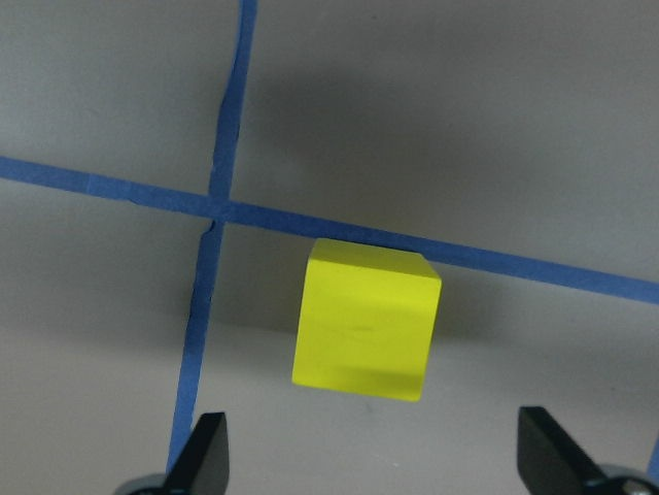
TCP line-up move for the block at pixel (367, 319): Left 0 mm / up 33 mm
the block at pixel (367, 319) offset from fingertips along pointing direction: 8 mm
